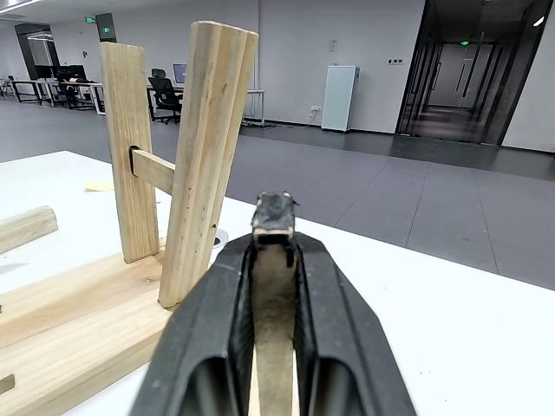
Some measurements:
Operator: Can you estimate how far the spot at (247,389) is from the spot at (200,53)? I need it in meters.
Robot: Approximately 0.155 m.
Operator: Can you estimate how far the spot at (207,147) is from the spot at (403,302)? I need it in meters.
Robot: Approximately 0.253 m.
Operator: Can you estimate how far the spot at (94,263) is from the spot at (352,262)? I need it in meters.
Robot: Approximately 0.310 m.
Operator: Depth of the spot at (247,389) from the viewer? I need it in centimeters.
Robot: Approximately 6.9 cm.
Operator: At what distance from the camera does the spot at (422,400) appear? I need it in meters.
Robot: Approximately 0.195 m.
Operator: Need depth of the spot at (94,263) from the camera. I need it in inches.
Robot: Approximately 11.8 in.
